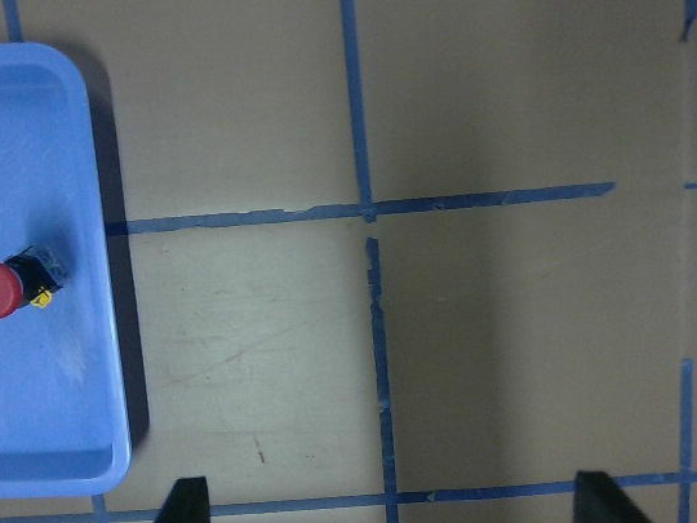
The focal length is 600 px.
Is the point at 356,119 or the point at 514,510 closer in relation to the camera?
the point at 356,119

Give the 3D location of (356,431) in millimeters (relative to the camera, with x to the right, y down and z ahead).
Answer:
(7, 137, 479)

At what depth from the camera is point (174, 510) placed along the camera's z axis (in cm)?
12.7

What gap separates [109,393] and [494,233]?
1.024 ft

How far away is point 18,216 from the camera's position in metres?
0.444

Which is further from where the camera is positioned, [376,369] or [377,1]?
[376,369]

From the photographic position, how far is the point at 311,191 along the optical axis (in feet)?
1.460

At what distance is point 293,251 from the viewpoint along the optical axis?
0.452 meters

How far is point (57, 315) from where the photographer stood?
1.501 feet

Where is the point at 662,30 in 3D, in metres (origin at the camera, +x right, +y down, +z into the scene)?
(0.223, -0.164, 0.430)

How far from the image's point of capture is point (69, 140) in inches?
17.08

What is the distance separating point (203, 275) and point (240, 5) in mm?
196

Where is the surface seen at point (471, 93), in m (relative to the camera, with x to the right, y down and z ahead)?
(0.089, -0.121, 0.435)

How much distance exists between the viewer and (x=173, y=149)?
0.438 meters

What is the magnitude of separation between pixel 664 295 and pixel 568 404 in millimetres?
112

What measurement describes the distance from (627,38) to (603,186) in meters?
0.105

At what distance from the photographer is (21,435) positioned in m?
0.473

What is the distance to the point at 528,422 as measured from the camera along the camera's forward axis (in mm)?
479

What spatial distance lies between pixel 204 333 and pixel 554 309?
27.1 cm

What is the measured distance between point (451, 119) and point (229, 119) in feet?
0.528

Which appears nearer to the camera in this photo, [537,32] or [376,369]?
[537,32]
